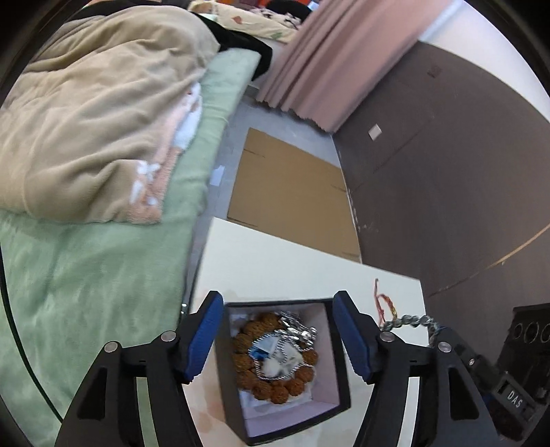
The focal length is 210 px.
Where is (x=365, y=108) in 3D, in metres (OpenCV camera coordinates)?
(0.649, -0.952, 1.225)

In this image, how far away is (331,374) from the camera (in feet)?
0.559

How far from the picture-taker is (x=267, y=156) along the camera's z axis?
1060 mm

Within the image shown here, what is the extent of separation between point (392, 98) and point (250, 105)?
38.34 inches

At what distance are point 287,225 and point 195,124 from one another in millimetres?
643

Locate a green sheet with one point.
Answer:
(86, 292)

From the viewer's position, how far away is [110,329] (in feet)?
0.438

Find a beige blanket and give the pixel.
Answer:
(96, 131)

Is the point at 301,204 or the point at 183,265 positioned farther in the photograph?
the point at 301,204

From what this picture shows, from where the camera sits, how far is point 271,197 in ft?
3.051

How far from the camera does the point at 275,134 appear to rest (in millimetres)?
1210

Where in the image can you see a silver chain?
(296, 332)

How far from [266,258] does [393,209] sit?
0.884 m

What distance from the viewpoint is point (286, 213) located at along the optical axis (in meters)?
0.926

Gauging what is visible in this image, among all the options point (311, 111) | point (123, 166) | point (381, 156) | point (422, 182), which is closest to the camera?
point (123, 166)

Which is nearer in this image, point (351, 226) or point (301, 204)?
point (301, 204)

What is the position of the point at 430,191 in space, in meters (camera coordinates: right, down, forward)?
(0.659, -0.202, 0.713)

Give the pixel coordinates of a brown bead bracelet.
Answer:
(263, 390)

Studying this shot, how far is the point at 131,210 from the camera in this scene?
0.177 metres

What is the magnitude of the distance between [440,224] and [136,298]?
92.6 centimetres

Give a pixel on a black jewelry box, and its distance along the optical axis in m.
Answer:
(339, 382), 0.161 m

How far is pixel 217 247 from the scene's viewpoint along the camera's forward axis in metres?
0.223
